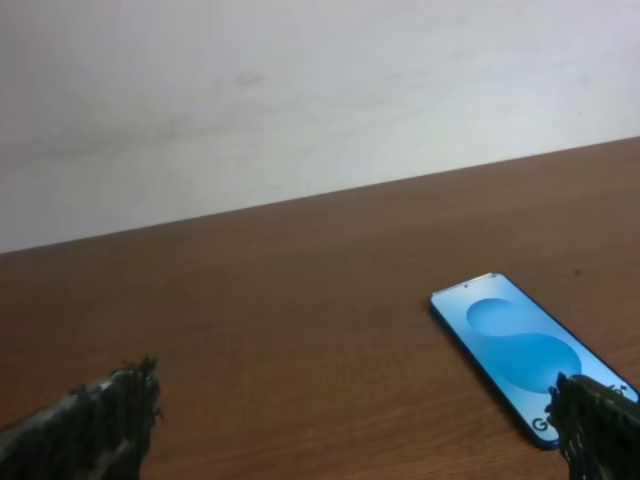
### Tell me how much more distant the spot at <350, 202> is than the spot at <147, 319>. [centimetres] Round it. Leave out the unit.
15

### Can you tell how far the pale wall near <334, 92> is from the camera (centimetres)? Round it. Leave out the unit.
57

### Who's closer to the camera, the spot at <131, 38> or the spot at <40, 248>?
spot at <131, 38>

